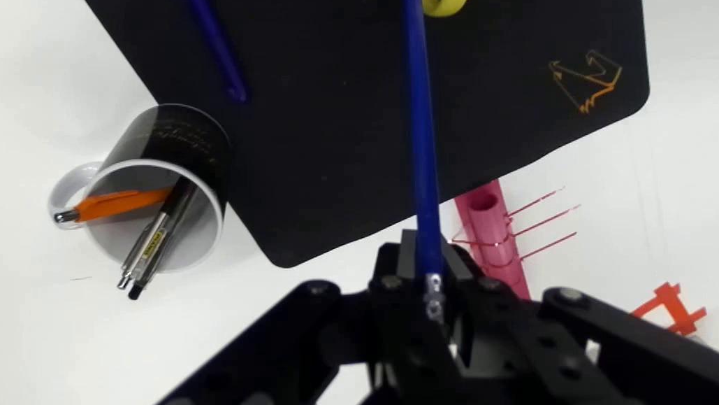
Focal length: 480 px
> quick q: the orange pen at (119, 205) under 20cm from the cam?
No
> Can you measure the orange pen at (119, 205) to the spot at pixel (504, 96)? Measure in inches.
12.2in
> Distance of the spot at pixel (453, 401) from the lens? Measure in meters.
About 0.079m from the camera.
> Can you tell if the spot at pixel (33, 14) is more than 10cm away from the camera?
Yes
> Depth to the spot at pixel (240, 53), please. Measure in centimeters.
Around 35.1cm.
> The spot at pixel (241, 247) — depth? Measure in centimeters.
About 44.2cm.
